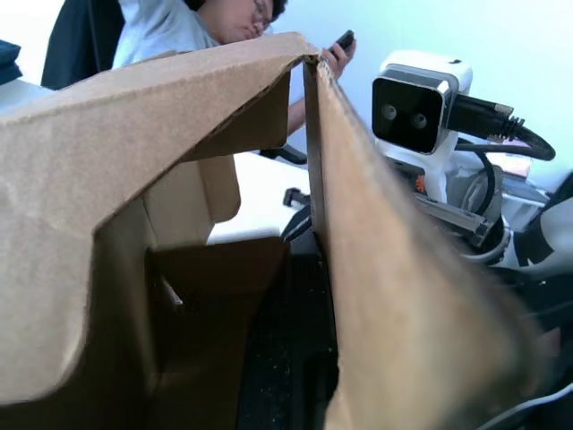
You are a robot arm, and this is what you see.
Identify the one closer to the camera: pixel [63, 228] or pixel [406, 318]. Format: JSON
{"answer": "pixel [406, 318]"}
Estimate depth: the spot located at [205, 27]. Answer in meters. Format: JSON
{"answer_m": 0.878}
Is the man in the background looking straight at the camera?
No, his face is turned down toward his phone.
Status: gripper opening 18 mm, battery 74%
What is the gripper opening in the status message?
The gripper opening is 18 mm.
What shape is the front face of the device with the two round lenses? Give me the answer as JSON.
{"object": "front face of the device", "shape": "square with rounded corners"}
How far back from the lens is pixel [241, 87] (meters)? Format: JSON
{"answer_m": 0.062}
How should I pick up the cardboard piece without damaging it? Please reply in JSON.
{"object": "cardboard", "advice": "Grip it gently by a flat panel or edge and avoid squeezing hard, since it can bend or crease."}
